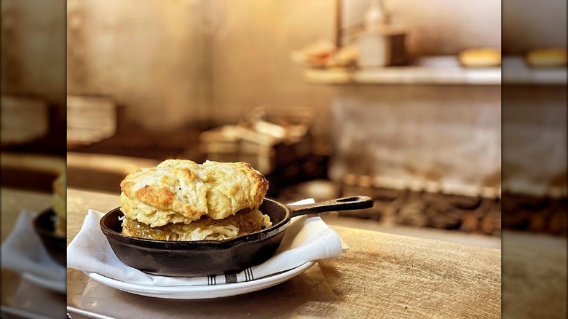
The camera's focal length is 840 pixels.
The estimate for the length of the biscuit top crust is 13.0cm.
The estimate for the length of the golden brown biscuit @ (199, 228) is 13.2cm.
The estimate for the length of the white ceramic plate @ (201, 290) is 19.4cm.
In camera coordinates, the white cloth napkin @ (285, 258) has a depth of 76.5cm.
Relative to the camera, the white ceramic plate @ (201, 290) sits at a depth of 71.7cm.
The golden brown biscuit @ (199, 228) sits 74.4cm from the camera.
